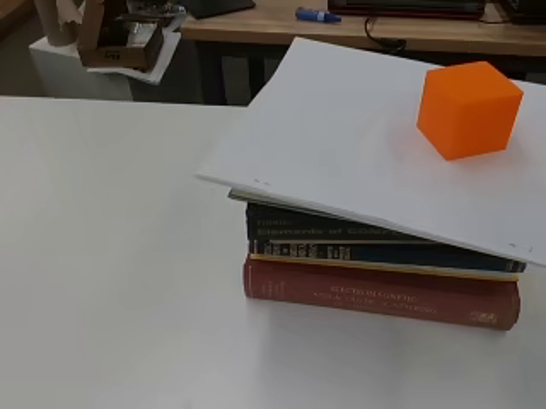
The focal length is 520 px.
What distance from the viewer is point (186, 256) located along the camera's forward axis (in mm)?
552

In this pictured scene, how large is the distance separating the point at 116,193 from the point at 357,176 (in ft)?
1.17

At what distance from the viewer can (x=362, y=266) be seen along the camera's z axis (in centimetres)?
46.1

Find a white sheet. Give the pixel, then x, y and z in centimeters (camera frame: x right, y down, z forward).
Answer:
(367, 145), at (7.2, -4.6, 40.2)

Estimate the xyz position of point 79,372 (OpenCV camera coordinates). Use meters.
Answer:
(-0.172, 0.147, 0.457)

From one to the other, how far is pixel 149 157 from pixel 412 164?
1.310 feet

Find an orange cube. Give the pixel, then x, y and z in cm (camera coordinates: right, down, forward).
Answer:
[468,108], at (13.4, -6.7, 36.1)

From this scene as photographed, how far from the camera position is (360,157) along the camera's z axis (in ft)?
1.29

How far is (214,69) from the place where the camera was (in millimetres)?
1349

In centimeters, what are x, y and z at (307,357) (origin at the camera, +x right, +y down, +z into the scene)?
(2.9, 13.5, 46.0)

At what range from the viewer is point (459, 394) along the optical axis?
43.1 cm

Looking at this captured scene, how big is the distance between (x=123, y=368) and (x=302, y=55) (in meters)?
0.33

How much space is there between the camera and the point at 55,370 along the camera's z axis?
0.46 metres

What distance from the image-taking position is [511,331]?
1.553 ft

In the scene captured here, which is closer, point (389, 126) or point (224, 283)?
point (389, 126)

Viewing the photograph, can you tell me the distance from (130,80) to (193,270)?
3.891 ft

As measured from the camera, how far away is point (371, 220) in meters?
0.35

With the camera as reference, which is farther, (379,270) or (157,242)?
(157,242)
